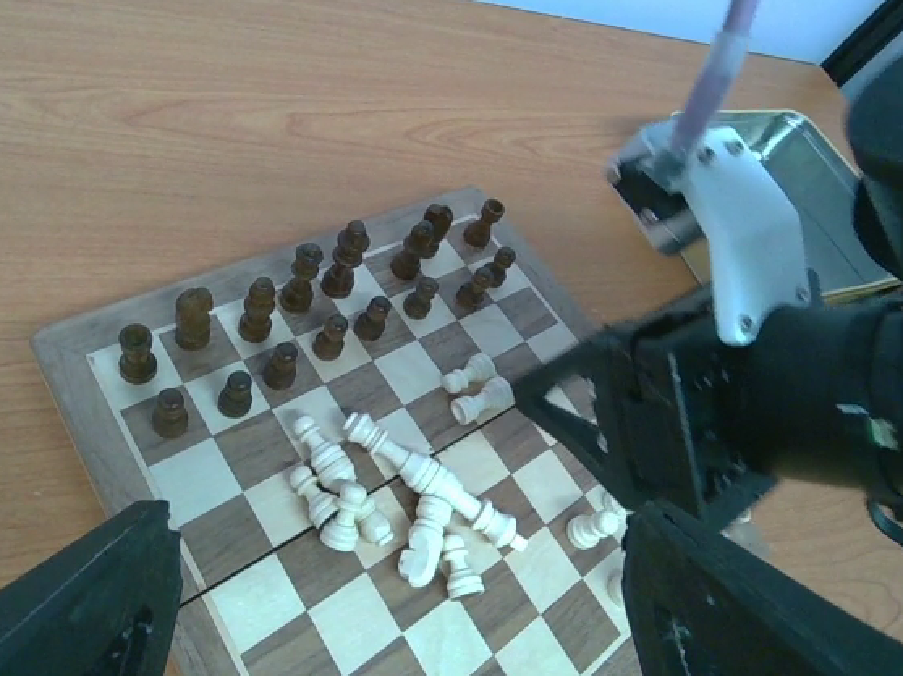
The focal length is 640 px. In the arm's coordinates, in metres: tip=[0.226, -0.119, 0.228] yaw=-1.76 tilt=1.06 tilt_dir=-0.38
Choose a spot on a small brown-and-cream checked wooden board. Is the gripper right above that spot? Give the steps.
Small brown-and-cream checked wooden board: at (287, 616)
Spot straight below the gripper: (251, 663)
Gap right in the image ≈ 0.013 m
Gap up in the image ≈ 0.018 m
Image right, in the arm's axes = (cos(yaw), sin(yaw)) = (cos(-1.76), sin(-1.76)) = (-0.188, -0.982)
Image up, in the arm's axes = (-sin(yaw), cos(yaw)) = (0.982, -0.188)
Move = gap right × image right + gap up × image up = 0.013 × (-0.188, -0.982) + 0.018 × (0.982, -0.188) = (0.015, -0.016) m
Target = tip + move = (0.226, -0.119) + (0.015, -0.016) = (0.241, -0.135) m
Distance to move = √(0.015² + (-0.016)²) = 0.022 m
Lined up (within 0.02 m)? 0.022 ≥ 0.02, so no
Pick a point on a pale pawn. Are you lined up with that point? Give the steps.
Pale pawn: at (481, 367)
Spot straight below the gripper: (251, 663)
Gap right in the image ≈ 0.105 m
Gap up in the image ≈ 0.144 m
Image right, in the arm's axes = (cos(yaw), sin(yaw)) = (cos(-1.76), sin(-1.76)) = (-0.188, -0.982)
Image up, in the arm's axes = (-sin(yaw), cos(yaw)) = (0.982, -0.188)
Move = gap right × image right + gap up × image up = 0.105 × (-0.188, -0.982) + 0.144 × (0.982, -0.188) = (0.122, -0.130) m
Target = tip + move = (0.226, -0.119) + (0.122, -0.130) = (0.348, -0.249) m
Distance to move = √(0.122² + (-0.130)²) = 0.178 m
Lined up (within 0.02 m)? 0.178 ≥ 0.02, so no
